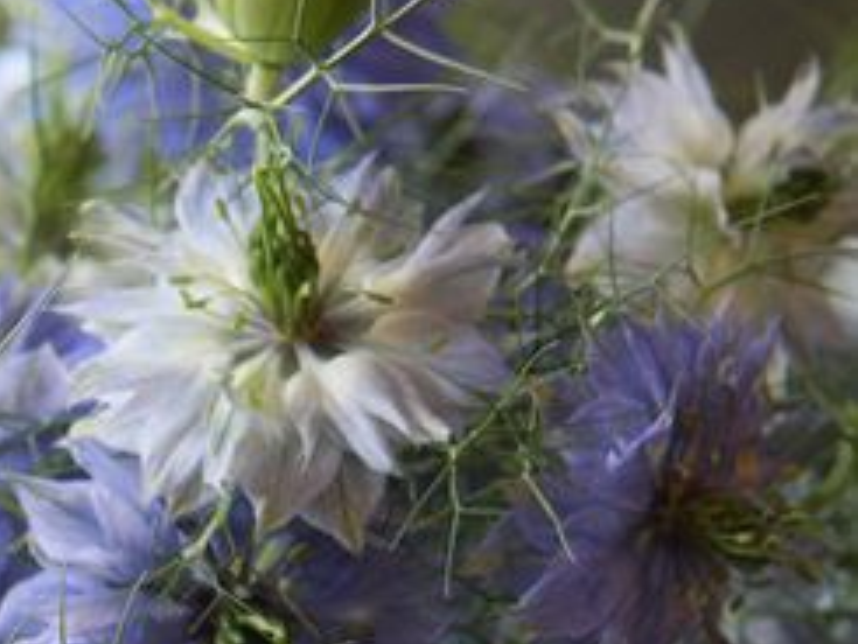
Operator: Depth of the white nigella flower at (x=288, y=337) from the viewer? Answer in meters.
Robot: About 0.392 meters from the camera.
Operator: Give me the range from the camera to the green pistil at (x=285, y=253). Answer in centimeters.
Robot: Its depth is about 39.3 centimeters.
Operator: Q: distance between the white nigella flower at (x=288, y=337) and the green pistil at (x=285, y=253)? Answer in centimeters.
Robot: ~0.7 centimeters
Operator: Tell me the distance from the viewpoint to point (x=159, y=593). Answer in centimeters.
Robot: 40.1 centimeters.
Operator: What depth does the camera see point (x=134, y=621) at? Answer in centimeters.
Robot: The camera is 40.2 centimeters from point (x=134, y=621).
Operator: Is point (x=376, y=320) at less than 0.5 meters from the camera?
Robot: Yes.
